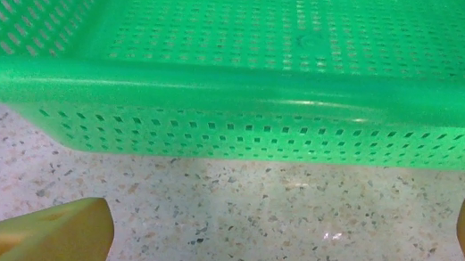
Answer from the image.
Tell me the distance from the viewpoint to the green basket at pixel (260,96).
About 0.099 m

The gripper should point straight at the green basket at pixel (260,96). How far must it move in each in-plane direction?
Left 0.007 m / up 0.026 m

